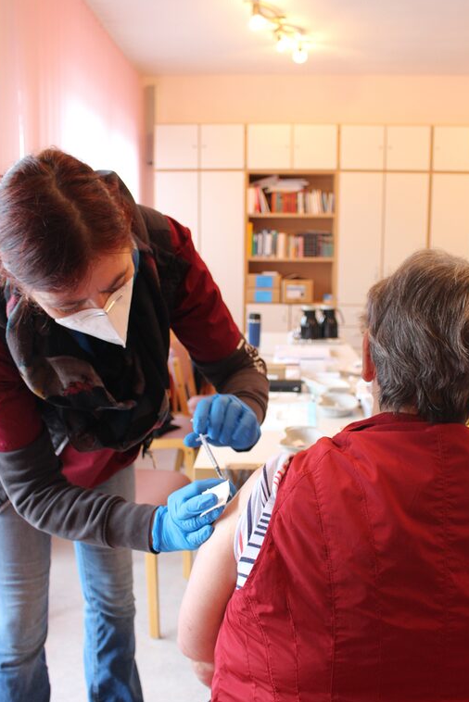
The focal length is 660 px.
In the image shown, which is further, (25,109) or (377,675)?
(25,109)

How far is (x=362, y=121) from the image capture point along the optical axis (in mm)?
6104

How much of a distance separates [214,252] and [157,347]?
189 inches

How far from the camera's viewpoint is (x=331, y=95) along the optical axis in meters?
6.10

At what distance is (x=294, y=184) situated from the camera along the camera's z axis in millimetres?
6014

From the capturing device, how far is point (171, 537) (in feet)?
3.59

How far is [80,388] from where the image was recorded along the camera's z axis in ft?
4.00

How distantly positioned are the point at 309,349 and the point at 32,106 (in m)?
1.94

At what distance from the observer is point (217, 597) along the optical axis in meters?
0.95

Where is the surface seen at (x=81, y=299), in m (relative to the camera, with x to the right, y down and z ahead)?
(-0.26, -0.09, 1.10)

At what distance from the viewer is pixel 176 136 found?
594cm

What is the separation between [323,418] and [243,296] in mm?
3940

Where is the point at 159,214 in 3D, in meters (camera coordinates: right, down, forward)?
(-0.16, -0.28, 1.38)

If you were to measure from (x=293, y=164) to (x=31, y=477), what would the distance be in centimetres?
510

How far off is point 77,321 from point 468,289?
0.65 metres

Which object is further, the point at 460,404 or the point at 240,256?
the point at 240,256

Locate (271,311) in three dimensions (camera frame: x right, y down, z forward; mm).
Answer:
(335, -359, 6025)

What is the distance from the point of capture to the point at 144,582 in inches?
108

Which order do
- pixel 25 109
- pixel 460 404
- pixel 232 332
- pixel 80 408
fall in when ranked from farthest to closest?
pixel 25 109 → pixel 232 332 → pixel 80 408 → pixel 460 404

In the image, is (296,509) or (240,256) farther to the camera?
(240,256)

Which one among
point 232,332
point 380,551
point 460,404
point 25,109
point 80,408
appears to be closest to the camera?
point 380,551

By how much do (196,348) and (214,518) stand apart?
1.88 ft

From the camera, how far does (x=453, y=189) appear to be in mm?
5833
